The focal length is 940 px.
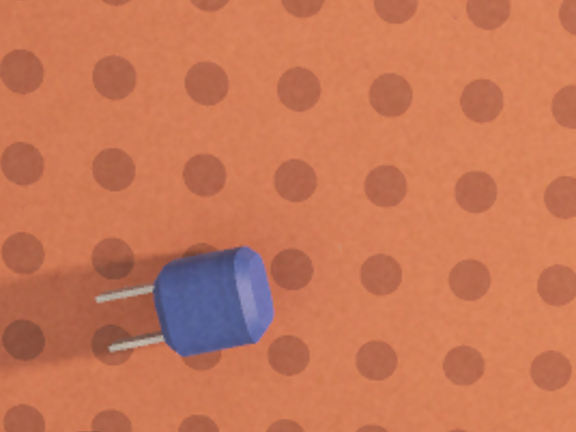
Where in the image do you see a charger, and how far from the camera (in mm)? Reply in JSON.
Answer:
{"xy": [205, 301], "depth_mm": 228}

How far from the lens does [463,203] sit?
0.788 ft

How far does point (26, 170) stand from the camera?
0.841 feet

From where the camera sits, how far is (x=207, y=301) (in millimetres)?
228

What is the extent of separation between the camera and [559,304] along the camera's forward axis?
240mm

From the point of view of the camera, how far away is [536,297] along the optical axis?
24.1 cm

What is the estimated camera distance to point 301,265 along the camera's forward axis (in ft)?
0.816

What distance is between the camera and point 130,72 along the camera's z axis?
0.249m

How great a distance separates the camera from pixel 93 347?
0.260 meters
